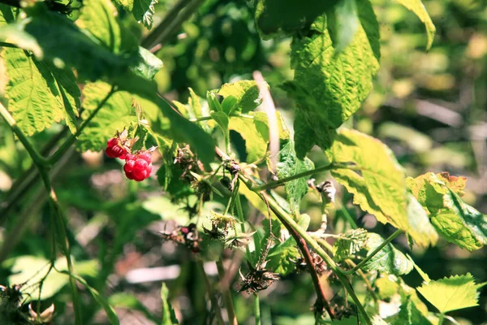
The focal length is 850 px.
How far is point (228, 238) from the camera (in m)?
0.39
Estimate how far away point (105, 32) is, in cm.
32.7
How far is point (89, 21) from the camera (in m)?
0.33
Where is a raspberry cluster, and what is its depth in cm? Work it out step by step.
Pixel: (131, 160)
Edges: (112, 137), (149, 175)
Size in the image = sqrt((149 - 112)^2 + (175 - 137)^2) = 53 px
True size: about 2.6 cm
Depth = focal length * true size / size in the image = 850 * 2.6 / 53 = 41.7 cm
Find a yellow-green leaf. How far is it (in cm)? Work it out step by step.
Pixel: (451, 292)
Edges: (420, 293), (477, 292)
Size in the image = sqrt((477 - 420)^2 + (293 - 292)^2) = 57 px
True size: about 2.9 cm
Depth = focal length * true size / size in the image = 850 * 2.9 / 57 = 43.2 cm
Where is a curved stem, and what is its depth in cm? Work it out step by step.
Pixel: (296, 177)
Edges: (252, 189), (345, 165)
Size in the image = sqrt((345 - 252)^2 + (189 - 165)^2) = 96 px
True size: about 4.2 cm
Depth = focal length * true size / size in the image = 850 * 4.2 / 96 = 37.2 cm
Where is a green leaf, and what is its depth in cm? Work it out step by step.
Pixel: (379, 184)
Edges: (338, 134), (429, 244)
Size in the image = sqrt((429 - 338)^2 + (244 - 134)^2) = 143 px
True size: about 5.7 cm
Depth = focal length * true size / size in the image = 850 * 5.7 / 143 = 33.9 cm
